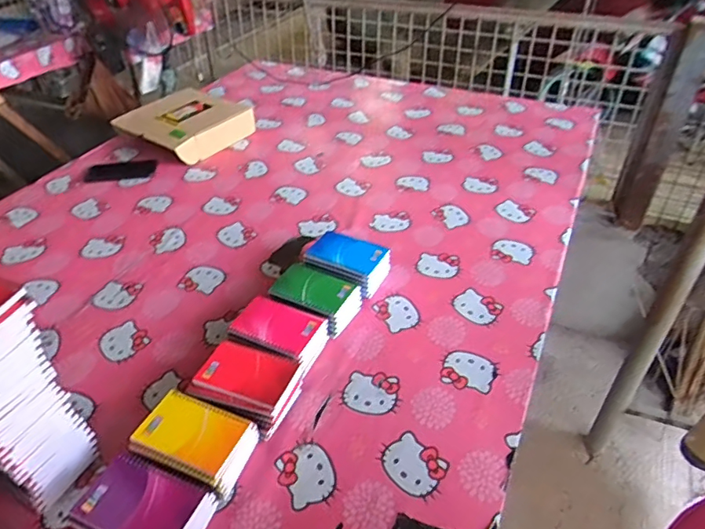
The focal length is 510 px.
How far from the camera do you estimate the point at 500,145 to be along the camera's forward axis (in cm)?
143.8

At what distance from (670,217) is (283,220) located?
168.1 centimetres

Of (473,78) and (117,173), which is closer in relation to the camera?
(117,173)

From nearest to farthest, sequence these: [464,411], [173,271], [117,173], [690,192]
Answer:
1. [464,411]
2. [173,271]
3. [117,173]
4. [690,192]

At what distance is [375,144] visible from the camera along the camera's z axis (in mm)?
1418

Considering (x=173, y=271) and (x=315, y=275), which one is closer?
(x=315, y=275)

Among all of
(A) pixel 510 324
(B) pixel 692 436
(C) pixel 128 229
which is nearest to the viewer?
(A) pixel 510 324

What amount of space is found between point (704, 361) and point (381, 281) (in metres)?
1.789

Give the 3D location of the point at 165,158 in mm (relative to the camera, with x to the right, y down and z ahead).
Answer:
(-496, -282, 1341)

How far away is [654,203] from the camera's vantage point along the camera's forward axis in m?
2.035

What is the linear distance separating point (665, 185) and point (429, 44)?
1112 mm

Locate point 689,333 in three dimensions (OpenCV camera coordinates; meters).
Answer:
(1.382, 0.282, 2.073)

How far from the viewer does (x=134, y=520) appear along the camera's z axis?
22.17 inches

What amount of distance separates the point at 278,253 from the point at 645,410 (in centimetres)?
128.3

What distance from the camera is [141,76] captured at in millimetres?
2256

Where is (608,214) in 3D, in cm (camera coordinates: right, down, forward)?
(95.6, -18.7, 189.2)

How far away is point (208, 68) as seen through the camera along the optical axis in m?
2.176

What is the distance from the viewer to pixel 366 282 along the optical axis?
0.901 m

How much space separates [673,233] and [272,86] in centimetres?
163.7

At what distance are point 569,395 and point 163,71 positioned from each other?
7.103ft

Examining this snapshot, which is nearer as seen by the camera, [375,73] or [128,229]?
[128,229]

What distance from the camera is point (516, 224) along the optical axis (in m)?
1.119

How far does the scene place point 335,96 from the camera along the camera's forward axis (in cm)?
171.0
